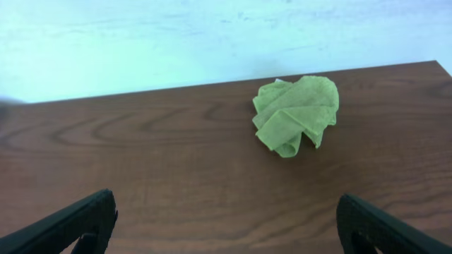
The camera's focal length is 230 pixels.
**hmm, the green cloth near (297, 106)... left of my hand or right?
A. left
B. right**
B. right

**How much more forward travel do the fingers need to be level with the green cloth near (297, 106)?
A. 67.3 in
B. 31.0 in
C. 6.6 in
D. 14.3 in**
D. 14.3 in

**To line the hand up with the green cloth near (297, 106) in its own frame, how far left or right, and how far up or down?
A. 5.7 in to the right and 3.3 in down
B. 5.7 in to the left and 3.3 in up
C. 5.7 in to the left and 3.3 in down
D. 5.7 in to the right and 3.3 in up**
A. 5.7 in to the right and 3.3 in down

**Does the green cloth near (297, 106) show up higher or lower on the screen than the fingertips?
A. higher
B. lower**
A. higher

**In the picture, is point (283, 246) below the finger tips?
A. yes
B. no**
A. yes

